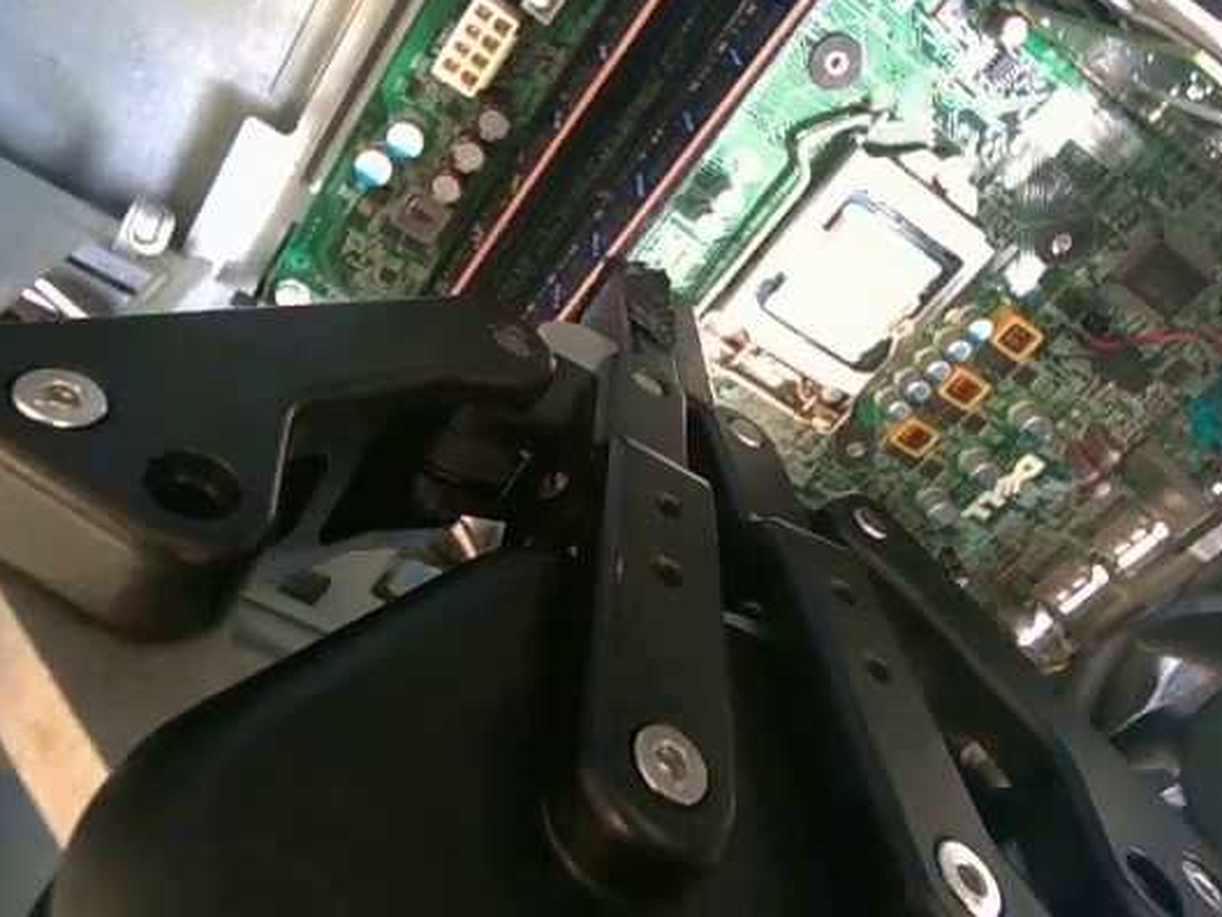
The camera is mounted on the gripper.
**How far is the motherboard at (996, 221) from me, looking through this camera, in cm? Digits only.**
22.2

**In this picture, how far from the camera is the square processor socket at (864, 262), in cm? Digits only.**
22.1

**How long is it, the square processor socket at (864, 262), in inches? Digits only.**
2.5

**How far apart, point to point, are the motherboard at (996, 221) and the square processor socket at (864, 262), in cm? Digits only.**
3.4

